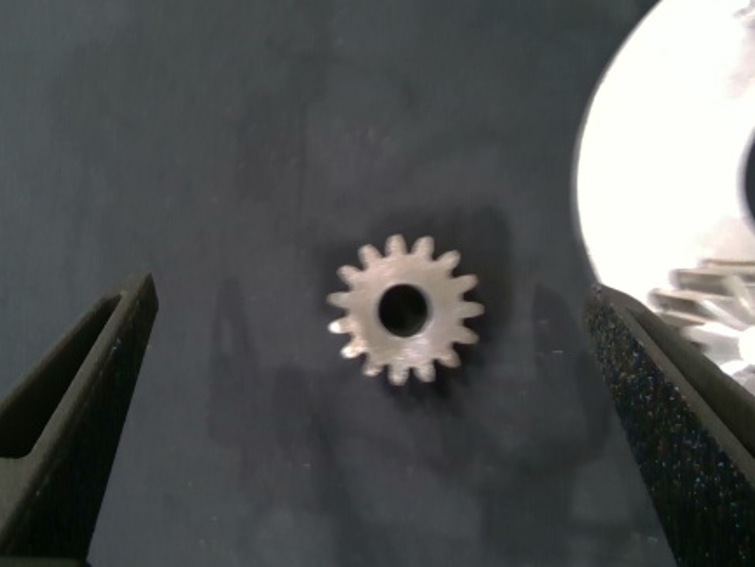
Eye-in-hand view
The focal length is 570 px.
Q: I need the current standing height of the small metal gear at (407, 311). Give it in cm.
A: Approximately 2.4 cm
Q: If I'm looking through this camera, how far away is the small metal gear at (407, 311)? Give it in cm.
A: Approximately 16.9 cm
